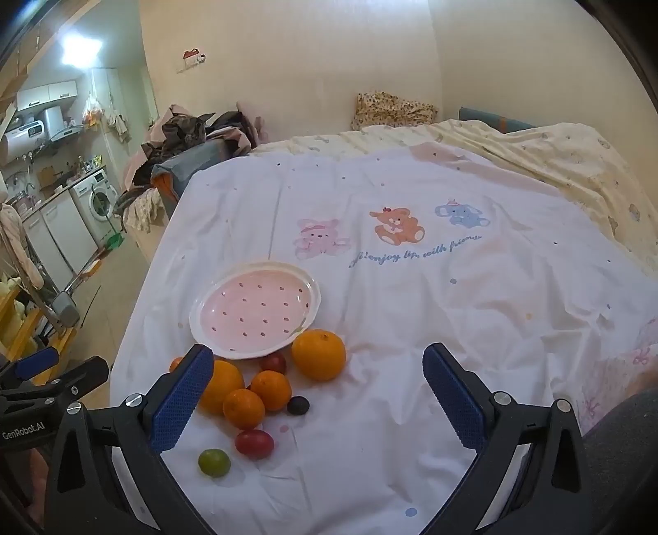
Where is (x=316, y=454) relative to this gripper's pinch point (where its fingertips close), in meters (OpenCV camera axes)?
(-0.004, 0.129, 0.060)

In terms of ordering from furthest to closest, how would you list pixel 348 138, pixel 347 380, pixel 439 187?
pixel 348 138, pixel 439 187, pixel 347 380

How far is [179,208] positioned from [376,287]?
0.504 m

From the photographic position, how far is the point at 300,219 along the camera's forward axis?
0.569 metres

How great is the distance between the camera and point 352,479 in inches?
6.53

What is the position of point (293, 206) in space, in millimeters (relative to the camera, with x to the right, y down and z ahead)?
(-65, -166, 611)

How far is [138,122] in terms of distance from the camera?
226.7 cm

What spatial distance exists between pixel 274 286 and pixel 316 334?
0.528ft

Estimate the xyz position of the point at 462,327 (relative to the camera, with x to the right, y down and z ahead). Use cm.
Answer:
(18.4, 7.0, 28.4)

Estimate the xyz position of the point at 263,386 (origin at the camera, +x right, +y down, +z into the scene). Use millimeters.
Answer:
(-58, 118, 243)

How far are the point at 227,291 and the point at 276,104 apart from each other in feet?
4.878

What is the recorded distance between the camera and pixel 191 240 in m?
0.499

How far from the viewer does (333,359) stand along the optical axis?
261 millimetres

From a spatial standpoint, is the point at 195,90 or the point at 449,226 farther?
the point at 195,90

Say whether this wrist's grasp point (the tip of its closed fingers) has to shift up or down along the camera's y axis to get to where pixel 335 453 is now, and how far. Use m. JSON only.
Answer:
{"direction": "down", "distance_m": 0.126}

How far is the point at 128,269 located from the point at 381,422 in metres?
2.033

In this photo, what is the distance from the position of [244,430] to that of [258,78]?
178.9cm

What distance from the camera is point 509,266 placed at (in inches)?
13.34

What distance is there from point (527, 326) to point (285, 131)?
1.668m

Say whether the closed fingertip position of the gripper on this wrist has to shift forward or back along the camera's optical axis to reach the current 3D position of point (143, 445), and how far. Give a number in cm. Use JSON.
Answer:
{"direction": "back", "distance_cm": 8.6}

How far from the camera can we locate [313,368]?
0.258m

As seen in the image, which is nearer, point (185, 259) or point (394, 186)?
point (185, 259)

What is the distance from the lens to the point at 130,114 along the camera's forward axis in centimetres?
206.7

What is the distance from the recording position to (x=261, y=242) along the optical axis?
20.22 inches

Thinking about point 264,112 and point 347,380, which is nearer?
point 347,380

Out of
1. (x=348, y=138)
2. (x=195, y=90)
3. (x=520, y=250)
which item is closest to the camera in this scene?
(x=520, y=250)

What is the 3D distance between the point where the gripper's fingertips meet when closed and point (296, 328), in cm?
20.9
